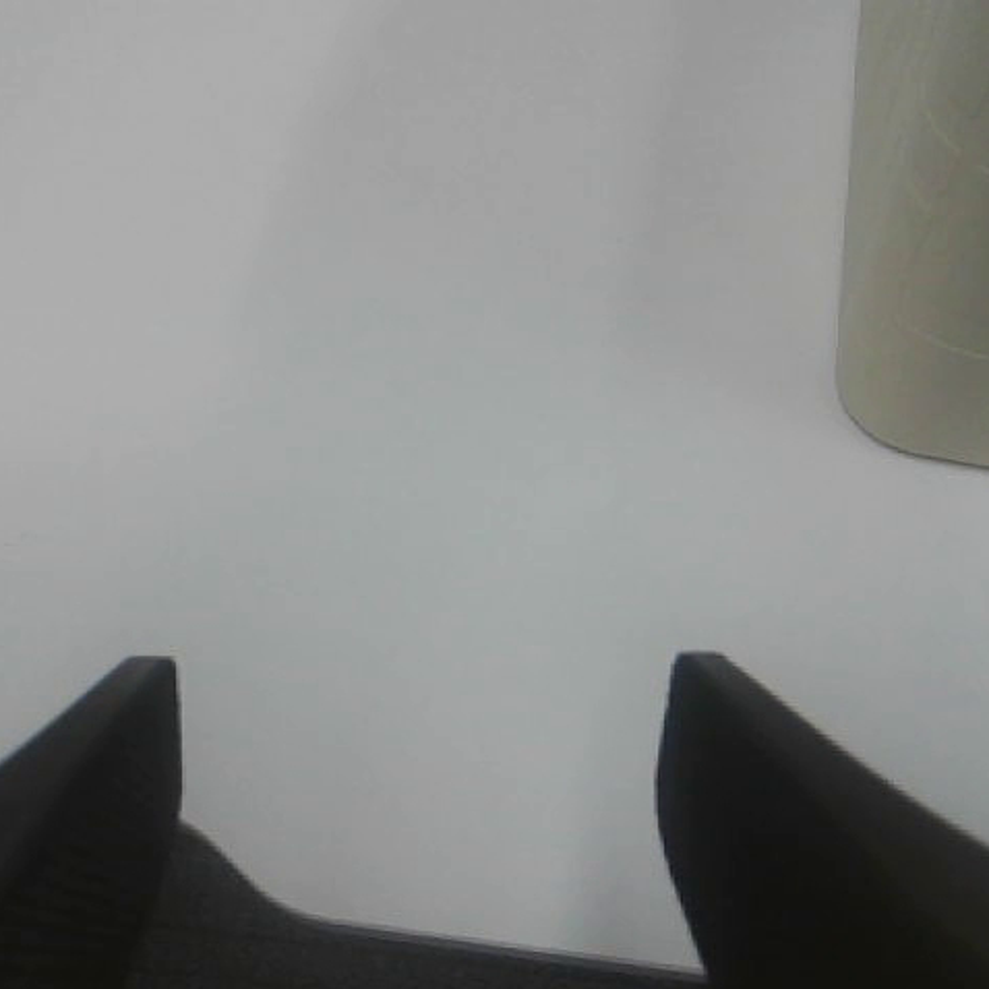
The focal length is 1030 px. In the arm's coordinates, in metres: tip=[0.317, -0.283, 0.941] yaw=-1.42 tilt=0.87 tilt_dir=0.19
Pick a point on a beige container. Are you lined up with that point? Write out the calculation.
Beige container: at (967, 230)
Where the gripper would land, going straight down: (435, 914)
Gap right in the image ≈ 0.149 m
Gap up in the image ≈ 0.160 m
Image right, in the arm's axes = (cos(yaw), sin(yaw)) = (cos(-1.42), sin(-1.42)) = (0.150, -0.989)
Image up, in the arm's axes = (-sin(yaw), cos(yaw)) = (0.989, 0.150)
Move = gap right × image right + gap up × image up = 0.149 × (0.150, -0.989) + 0.160 × (0.989, 0.150) = (0.181, -0.123) m
Goal = tip + move = (0.317, -0.283) + (0.181, -0.123) = (0.498, -0.406) m
Length of the move = √(0.181² + (-0.123)²) = 0.219 m
Lined up (within 0.02 m)? 0.219 ≥ 0.02, so no
